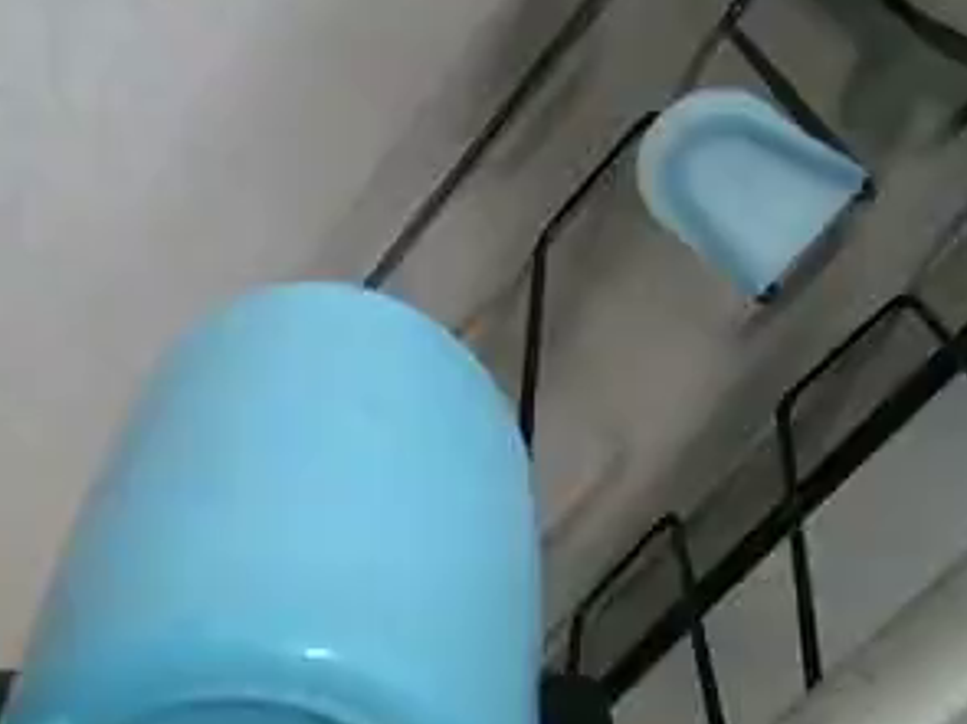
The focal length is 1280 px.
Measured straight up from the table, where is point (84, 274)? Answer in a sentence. Its height is 0.0 inches.
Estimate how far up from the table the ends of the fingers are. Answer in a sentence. The drop is 7.2 inches.
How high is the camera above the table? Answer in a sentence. It's 12.2 inches up.
